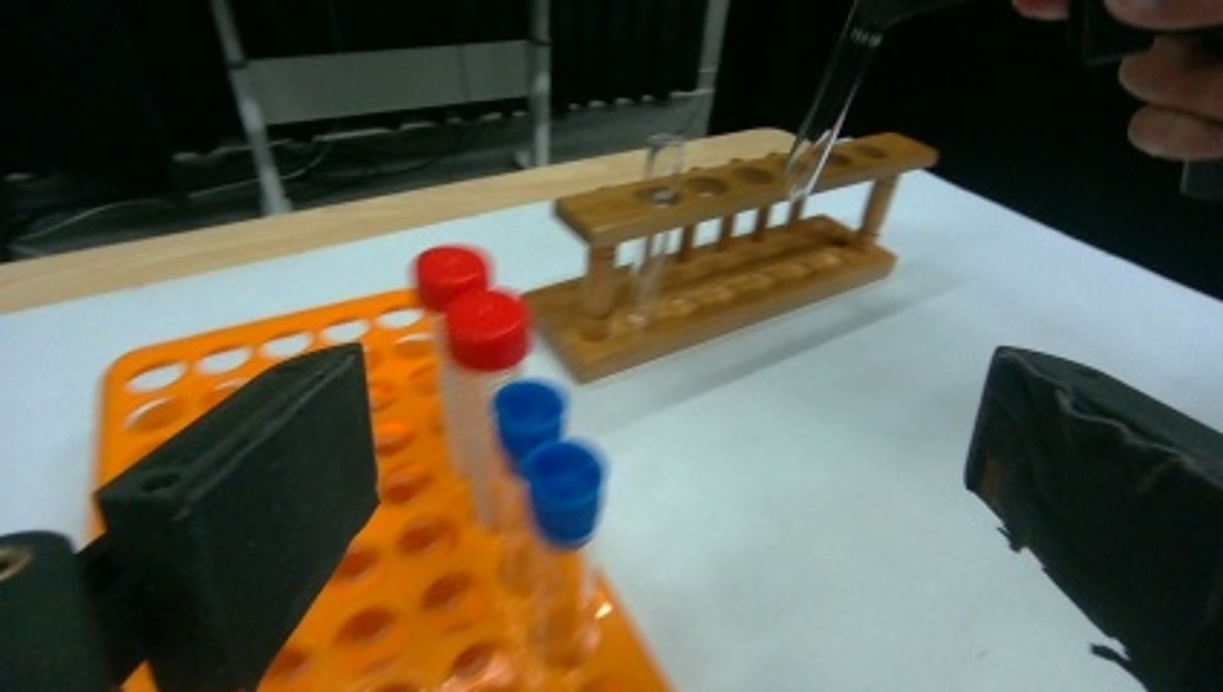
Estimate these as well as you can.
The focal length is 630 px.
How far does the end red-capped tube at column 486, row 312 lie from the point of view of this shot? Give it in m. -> 0.148 meters
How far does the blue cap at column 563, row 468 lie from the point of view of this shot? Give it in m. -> 0.124 meters
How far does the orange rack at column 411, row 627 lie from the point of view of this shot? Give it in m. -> 0.163 meters
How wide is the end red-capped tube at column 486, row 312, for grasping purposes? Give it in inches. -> 0.7 inches
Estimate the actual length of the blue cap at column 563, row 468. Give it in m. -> 0.021 meters
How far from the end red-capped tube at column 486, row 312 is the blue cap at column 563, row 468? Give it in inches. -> 1.8 inches
